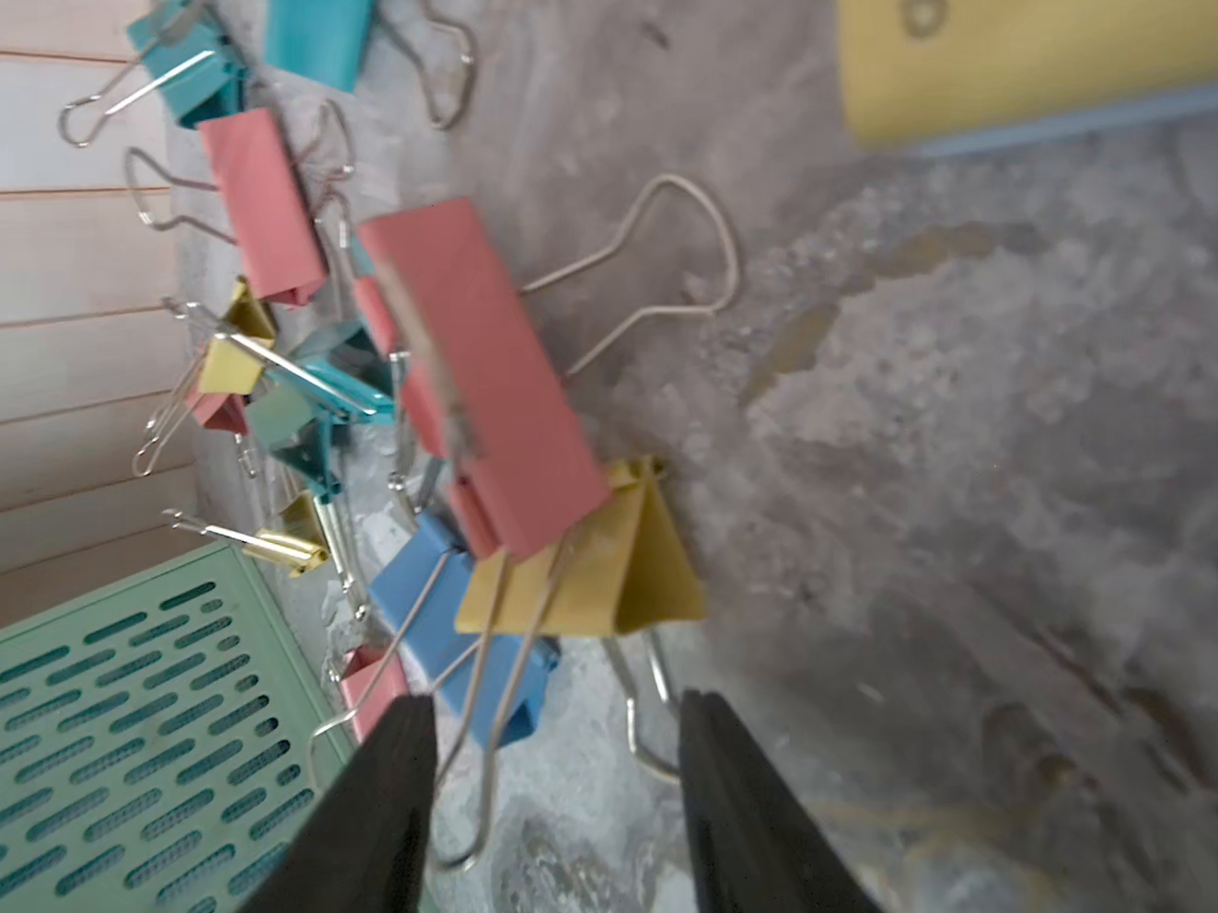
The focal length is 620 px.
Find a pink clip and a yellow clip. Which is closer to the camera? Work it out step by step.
Pink clip: pixel (244, 144), depth ≈ 18.0 cm
Yellow clip: pixel (631, 585), depth ≈ 9.8 cm
Comparison: 9.8 < 18.0
Closer to the camera: yellow clip
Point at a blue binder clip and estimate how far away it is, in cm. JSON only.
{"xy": [435, 643], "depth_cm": 14.9}
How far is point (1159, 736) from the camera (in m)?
0.063
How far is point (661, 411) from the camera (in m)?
0.103
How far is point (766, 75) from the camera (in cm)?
7.8
